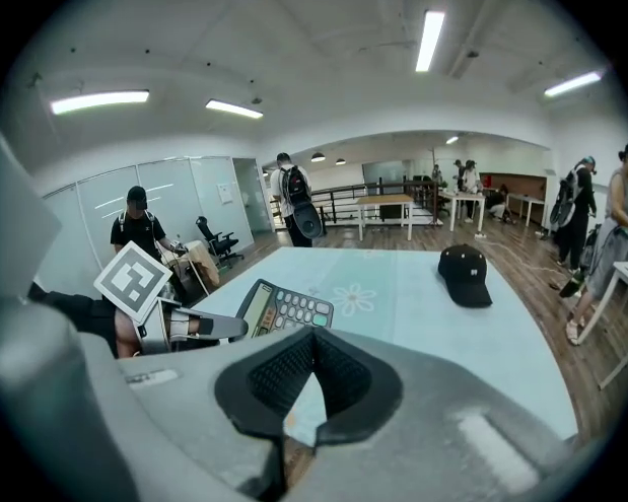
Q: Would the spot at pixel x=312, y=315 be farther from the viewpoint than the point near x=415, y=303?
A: No
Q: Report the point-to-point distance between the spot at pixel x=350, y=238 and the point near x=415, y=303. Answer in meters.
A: The spot at pixel x=350, y=238 and the point near x=415, y=303 are 2.79m apart.
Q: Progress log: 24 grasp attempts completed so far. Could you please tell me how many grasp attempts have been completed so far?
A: So far, 24 grasp attempts have been completed.
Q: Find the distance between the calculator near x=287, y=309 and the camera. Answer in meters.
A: The calculator near x=287, y=309 has a depth from the camera of 0.24m.
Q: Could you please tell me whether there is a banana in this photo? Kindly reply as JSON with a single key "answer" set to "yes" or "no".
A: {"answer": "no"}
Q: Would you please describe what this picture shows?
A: A fisheye view past a gripper shows a pale table holding several objects, with people standing around a large, brightly lit room behind it.
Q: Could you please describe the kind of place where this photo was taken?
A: It was taken in a bright indoor room with a wooden floor, white walls and several tables.
